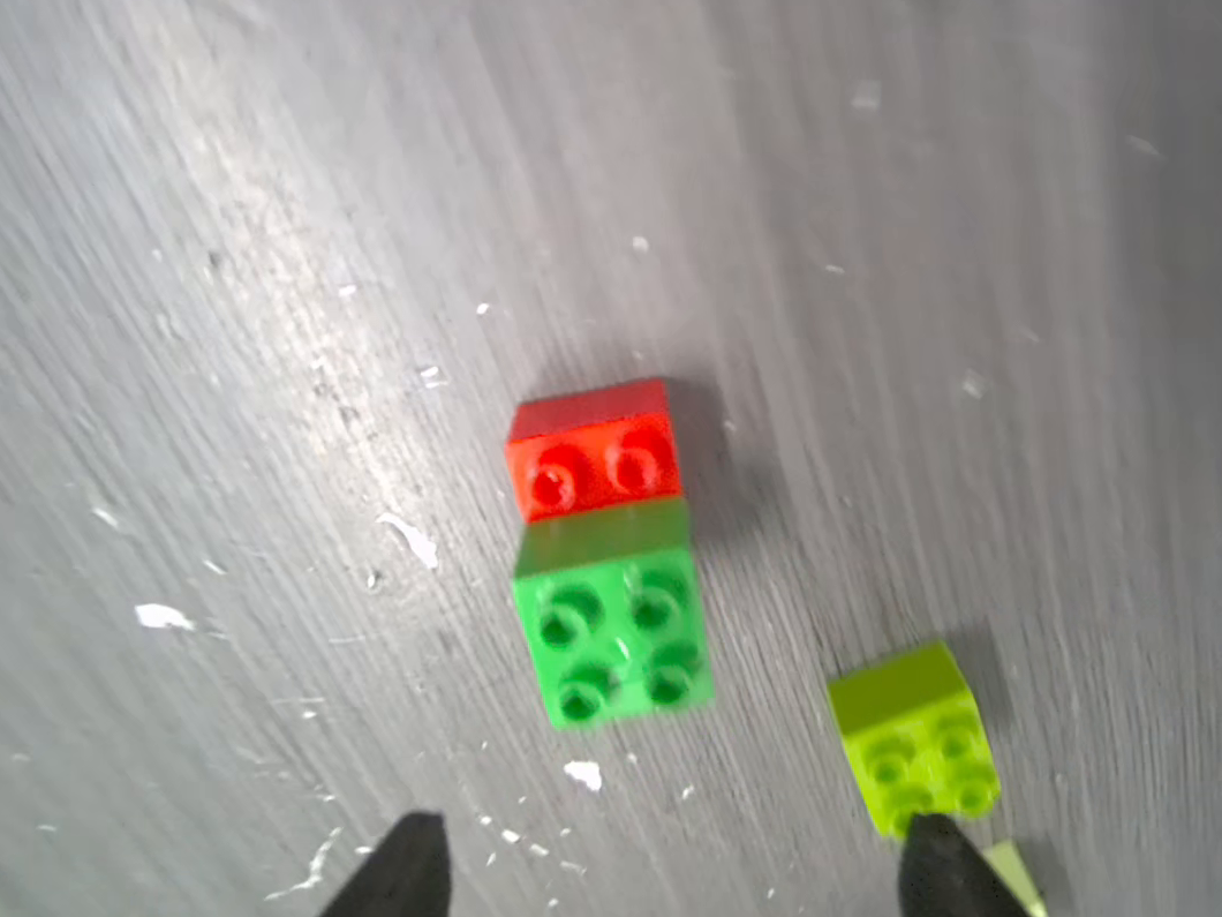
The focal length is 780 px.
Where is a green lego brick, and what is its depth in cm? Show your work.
Location: (618, 633)
Opposite edges: (525, 630), (697, 598)
Apparent size = √((697 - 525)² + (630 - 598)²) = 175 px
Actual size ≈ 3.1 cm
Depth = focal length · actual size / apparent size = 780 · 3.1 / 175 = 13.8 cm
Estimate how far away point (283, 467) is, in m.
0.17
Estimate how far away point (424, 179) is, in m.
0.15
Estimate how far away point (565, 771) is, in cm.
20.1
